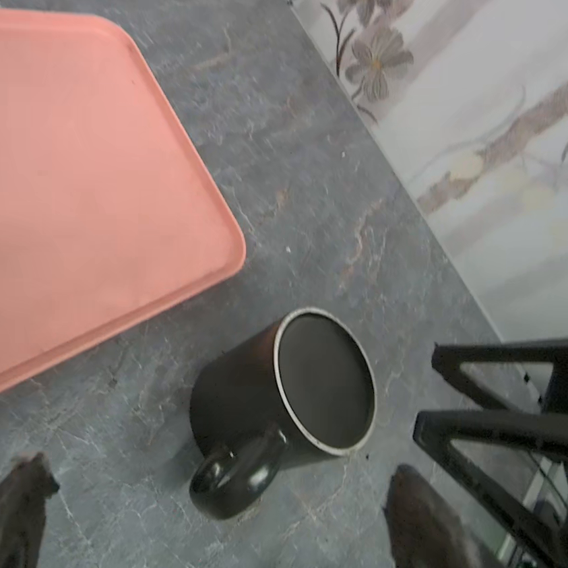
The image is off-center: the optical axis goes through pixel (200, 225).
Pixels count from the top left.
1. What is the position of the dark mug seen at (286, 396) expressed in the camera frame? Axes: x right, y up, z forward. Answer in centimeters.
3.6, -8.5, 24.1
